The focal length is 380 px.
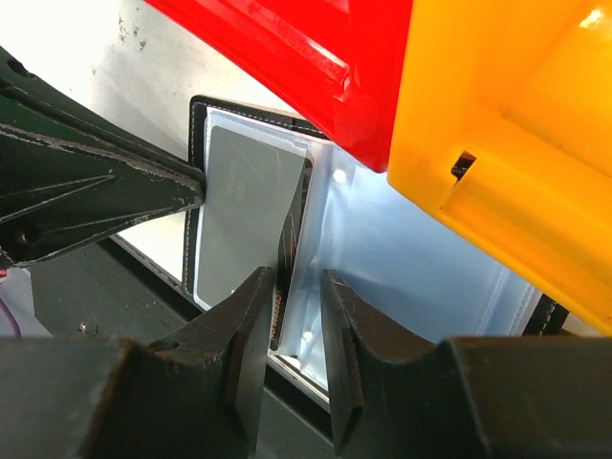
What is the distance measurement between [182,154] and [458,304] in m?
0.139

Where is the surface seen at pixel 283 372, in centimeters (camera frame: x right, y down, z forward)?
(-1.0, 7.4, 19.2)

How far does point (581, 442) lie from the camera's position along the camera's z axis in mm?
29

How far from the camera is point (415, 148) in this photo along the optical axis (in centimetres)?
7.0

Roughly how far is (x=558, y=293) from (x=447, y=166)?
0.121 feet

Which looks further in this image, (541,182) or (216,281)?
(216,281)

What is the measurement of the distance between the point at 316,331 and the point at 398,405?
11.2cm

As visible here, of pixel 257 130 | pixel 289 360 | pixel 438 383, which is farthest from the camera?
pixel 289 360

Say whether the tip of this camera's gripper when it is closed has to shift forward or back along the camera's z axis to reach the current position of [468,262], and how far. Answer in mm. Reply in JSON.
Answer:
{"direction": "back", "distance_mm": 34}

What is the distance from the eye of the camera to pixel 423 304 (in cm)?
12.8

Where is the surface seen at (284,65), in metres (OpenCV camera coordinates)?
(-0.005, -0.040, 0.093)

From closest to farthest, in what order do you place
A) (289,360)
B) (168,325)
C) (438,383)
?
(438,383) → (289,360) → (168,325)

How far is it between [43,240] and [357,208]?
13.2 centimetres

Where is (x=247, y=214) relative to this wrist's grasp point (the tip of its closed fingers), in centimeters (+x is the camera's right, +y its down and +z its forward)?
(-2.1, -2.4, 1.2)

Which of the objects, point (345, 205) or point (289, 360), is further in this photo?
point (289, 360)

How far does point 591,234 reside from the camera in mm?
63

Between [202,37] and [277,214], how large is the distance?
0.067 metres

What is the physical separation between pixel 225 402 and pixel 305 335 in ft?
0.345

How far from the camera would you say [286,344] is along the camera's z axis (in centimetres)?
16.7

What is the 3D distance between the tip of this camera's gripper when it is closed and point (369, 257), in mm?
31

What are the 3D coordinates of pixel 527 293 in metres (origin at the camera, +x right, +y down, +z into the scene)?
(0.065, 0.019, 0.109)

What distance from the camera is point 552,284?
0.077 meters

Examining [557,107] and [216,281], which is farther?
[216,281]

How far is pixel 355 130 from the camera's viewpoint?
85 mm

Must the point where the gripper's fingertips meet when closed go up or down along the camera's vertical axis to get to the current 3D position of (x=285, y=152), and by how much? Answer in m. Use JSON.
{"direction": "up", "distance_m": 0.047}

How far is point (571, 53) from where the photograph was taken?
9.0 cm

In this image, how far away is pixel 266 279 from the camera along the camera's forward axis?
133 millimetres
